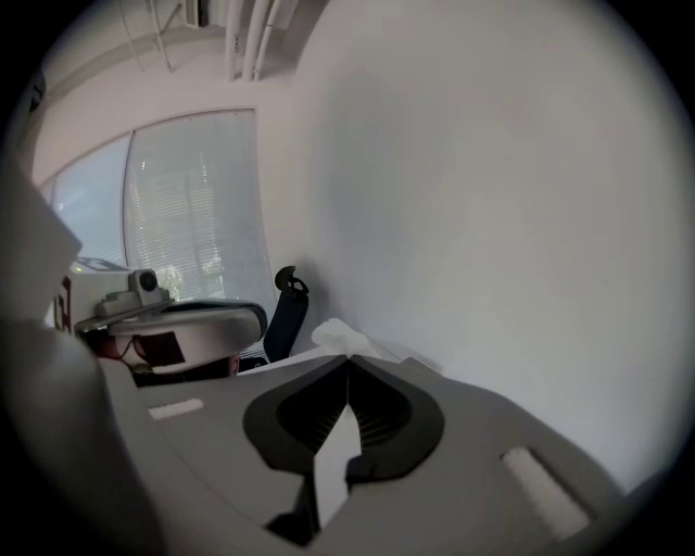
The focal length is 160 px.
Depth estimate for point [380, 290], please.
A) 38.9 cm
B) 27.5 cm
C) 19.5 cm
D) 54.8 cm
D)
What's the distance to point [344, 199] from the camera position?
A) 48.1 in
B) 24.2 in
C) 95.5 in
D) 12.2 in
B)
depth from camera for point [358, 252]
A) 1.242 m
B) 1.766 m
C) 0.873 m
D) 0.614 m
D)
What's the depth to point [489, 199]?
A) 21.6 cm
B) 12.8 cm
A)
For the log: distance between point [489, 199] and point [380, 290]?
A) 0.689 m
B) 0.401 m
B)
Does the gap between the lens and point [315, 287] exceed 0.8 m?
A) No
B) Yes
B)
